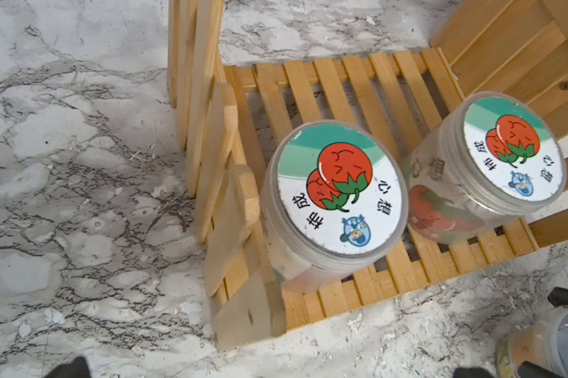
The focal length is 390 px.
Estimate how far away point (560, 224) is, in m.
0.321
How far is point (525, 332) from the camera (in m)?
0.288
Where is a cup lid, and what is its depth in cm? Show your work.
Position in the image: (338, 180)
Opposite edges: (319, 122), (361, 258)
Size in pixels = √((361 - 319)² + (258 - 122)²) = 142 px
Real size ≈ 7.7 cm
Depth = focal length × real size / size in pixels = 390 × 7.7 / 142 = 21.1 cm
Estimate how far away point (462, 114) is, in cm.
26.1
